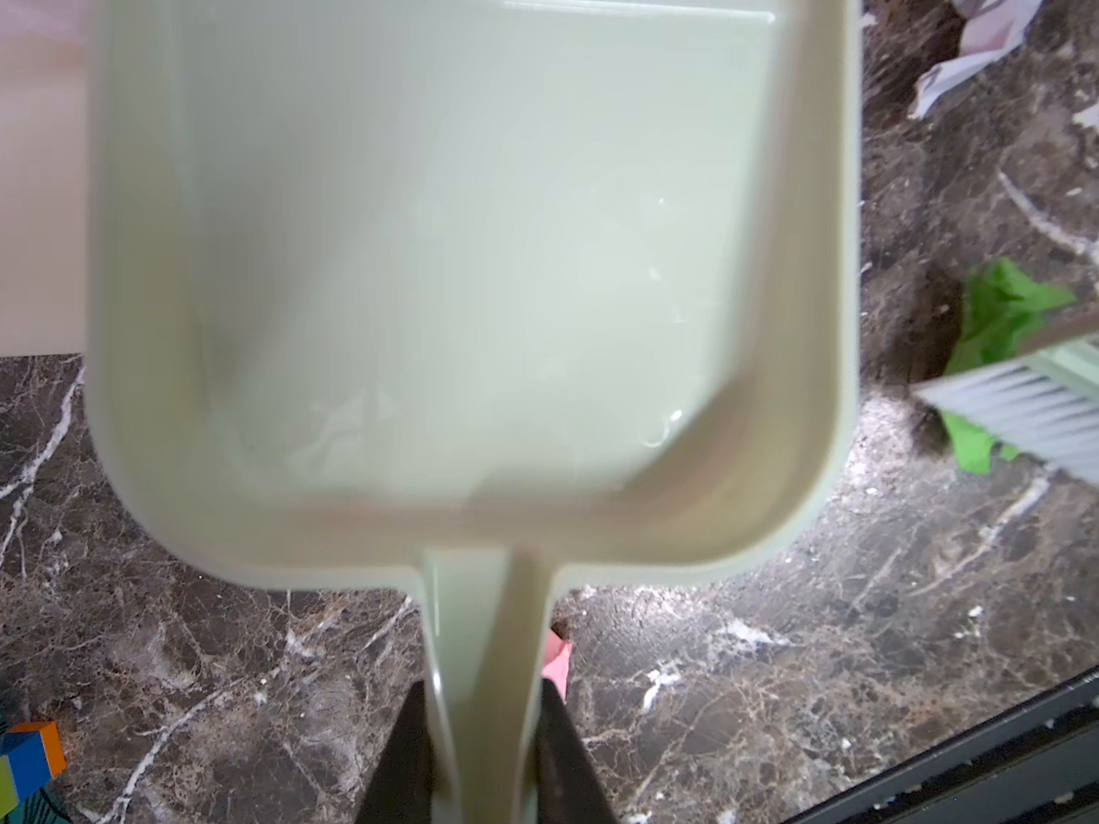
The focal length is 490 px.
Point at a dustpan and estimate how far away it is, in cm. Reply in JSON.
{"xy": [475, 315], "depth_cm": 9.2}
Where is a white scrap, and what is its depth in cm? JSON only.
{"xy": [992, 38], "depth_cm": 18.9}
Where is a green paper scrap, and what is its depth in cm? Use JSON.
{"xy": [1012, 303], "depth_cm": 18.3}
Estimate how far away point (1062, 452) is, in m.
0.191
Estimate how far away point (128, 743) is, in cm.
32.2
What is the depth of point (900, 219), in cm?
20.2
